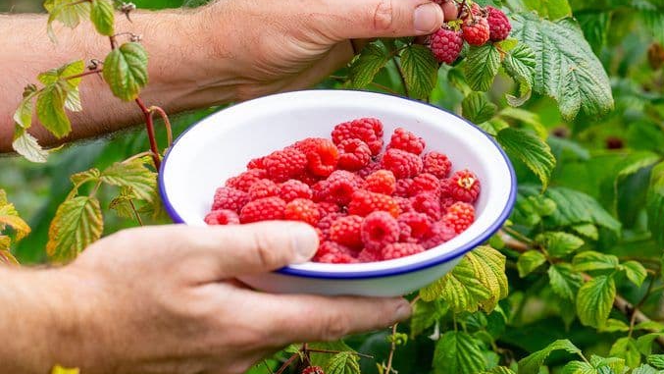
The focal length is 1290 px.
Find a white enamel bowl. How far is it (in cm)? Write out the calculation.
Position in the image: (318, 120)
Edges: (168, 155), (512, 202)
Apparent size = √((512 − 168)² + (202 − 155)²) = 347 px
Actual size ≈ 17.2 cm
Distance = focal length × actual size ÷ apparent size = 1290 × 17.2 ÷ 347 = 63.9 cm
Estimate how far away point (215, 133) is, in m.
0.648
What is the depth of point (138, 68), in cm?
57.3
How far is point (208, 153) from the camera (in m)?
0.642
